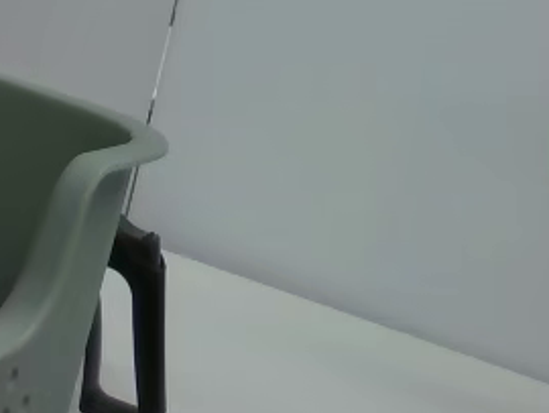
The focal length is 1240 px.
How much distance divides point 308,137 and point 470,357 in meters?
0.20

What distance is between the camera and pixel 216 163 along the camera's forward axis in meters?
0.93

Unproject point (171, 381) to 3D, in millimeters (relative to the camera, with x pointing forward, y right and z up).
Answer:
(693, -57, -98)

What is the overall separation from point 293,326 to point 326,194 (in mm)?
113

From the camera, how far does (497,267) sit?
88.4 cm

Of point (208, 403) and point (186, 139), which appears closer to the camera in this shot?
point (208, 403)

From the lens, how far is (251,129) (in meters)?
0.91

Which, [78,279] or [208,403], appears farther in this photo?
[208,403]

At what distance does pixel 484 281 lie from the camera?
34.93 inches

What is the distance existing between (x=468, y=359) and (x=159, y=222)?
0.824ft

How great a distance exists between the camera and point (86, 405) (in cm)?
57.8

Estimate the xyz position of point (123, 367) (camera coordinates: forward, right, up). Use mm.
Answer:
(686, -84, -89)

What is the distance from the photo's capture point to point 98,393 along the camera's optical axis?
1.908 feet

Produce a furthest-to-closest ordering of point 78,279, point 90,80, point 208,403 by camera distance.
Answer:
point 90,80 > point 208,403 > point 78,279

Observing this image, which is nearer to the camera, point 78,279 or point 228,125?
point 78,279

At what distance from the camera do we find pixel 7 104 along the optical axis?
0.37 m

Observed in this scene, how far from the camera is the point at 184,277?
0.89 m

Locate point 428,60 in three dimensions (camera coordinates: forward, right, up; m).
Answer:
(0.873, 0.108, 0.103)

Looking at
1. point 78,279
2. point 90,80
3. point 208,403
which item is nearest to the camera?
point 78,279

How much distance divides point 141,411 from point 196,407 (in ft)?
0.33

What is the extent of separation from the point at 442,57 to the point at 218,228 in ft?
0.69

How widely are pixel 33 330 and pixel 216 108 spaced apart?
653 mm

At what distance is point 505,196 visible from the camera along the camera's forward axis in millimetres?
875
